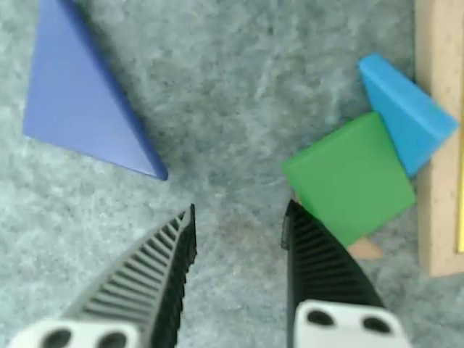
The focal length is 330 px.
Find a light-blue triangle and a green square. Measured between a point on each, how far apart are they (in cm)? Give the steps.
Light-blue triangle: at (406, 119), depth ≈ 8.9 cm
Green square: at (349, 177), depth ≈ 9.8 cm
Offset across the image ≈ 2.0 cm
Depth offset = 9.8 - 8.9 = 0.9 cm
Total distance = sqrt(offset across the image^2 + depth offset^2) = sqrt(2.0^2 + 0.9^2) = 2.2 cm
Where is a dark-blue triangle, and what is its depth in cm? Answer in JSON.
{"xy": [80, 101], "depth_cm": 9.2}
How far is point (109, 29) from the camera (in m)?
0.093
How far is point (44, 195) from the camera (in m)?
0.111
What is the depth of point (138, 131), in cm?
9.6
